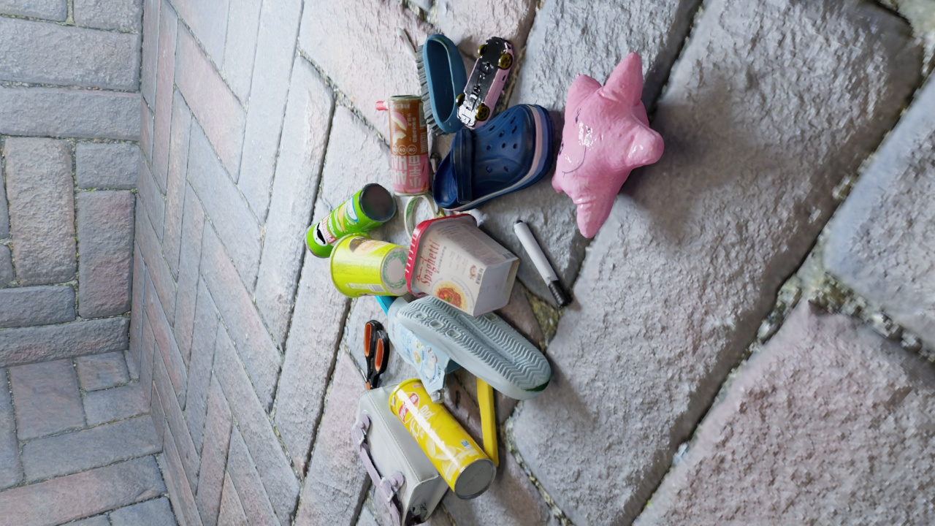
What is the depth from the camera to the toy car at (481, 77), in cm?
88.8
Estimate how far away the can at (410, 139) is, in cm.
101.5
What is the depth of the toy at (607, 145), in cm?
72.2
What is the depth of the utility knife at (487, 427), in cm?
96.5
